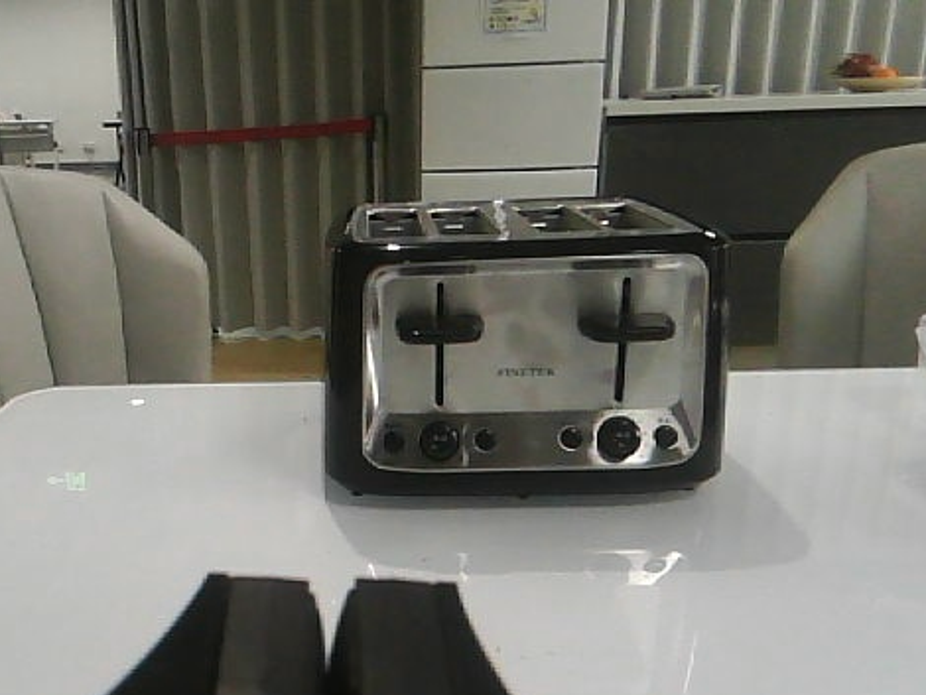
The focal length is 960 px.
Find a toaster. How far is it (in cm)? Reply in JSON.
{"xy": [525, 345], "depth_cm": 62.2}
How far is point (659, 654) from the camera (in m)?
0.473
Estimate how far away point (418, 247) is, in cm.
60.8
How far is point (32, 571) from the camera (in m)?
0.582
